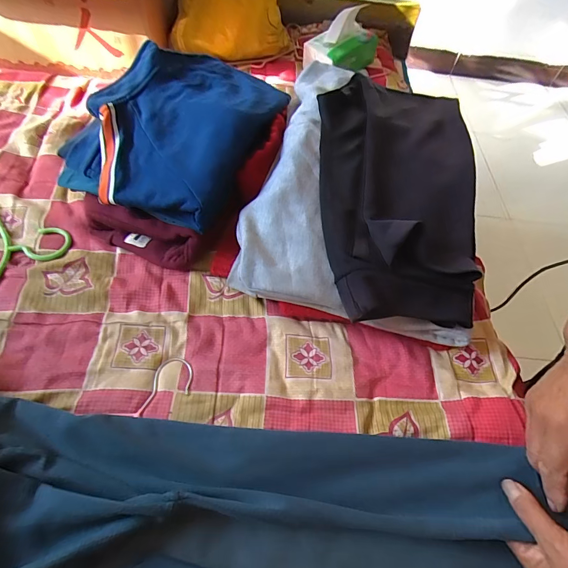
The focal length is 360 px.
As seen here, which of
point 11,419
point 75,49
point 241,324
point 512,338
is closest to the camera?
point 11,419

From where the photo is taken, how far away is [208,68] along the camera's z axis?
0.586 metres

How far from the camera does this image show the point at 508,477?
1.138ft

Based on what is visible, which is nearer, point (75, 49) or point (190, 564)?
point (190, 564)

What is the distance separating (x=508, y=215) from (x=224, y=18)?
4.218 ft

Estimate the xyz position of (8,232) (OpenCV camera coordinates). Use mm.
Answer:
(-382, -71, 498)

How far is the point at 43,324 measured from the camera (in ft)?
1.425

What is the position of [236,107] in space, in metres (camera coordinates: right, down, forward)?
(-0.069, -0.253, 0.516)

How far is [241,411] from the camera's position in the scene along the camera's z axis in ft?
1.314

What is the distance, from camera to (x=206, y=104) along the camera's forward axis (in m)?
0.513

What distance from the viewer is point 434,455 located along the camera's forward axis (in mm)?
367

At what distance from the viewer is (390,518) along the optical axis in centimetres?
33.0

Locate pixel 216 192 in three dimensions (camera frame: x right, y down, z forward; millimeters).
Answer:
(-86, -116, 458)

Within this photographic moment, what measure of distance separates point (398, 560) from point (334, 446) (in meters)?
0.107

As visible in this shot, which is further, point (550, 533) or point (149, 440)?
point (149, 440)

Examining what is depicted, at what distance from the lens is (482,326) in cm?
46.2

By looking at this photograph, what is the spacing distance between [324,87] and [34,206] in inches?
19.93

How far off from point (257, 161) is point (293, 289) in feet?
0.693

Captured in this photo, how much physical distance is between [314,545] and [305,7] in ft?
3.439

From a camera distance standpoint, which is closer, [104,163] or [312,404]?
[312,404]

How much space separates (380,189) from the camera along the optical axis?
0.482 metres

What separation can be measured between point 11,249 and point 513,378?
0.662m

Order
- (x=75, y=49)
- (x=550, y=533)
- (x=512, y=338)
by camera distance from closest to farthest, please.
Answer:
(x=550, y=533), (x=75, y=49), (x=512, y=338)
